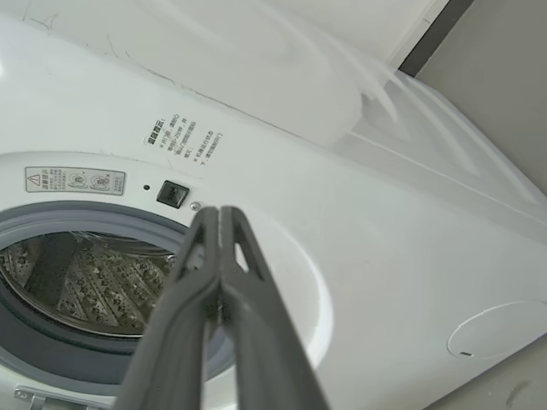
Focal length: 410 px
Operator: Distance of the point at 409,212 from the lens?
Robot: I'd say 0.359 meters.
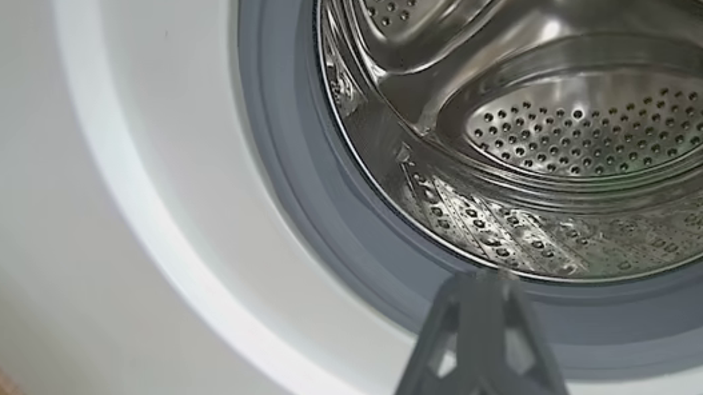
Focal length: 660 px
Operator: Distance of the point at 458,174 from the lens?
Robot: I'd say 0.746 meters.
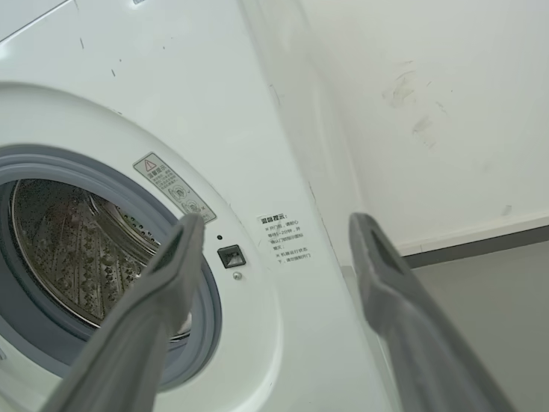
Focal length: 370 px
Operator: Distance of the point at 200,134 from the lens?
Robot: I'd say 0.285 meters.
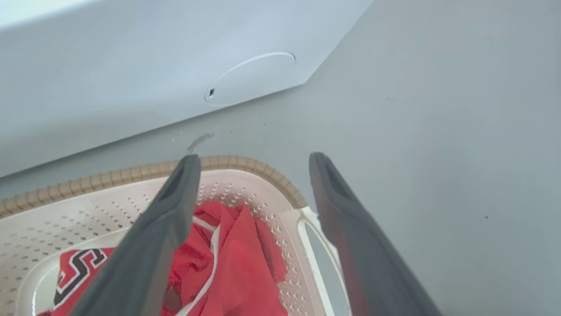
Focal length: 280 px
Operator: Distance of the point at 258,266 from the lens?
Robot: I'd say 0.241 meters.
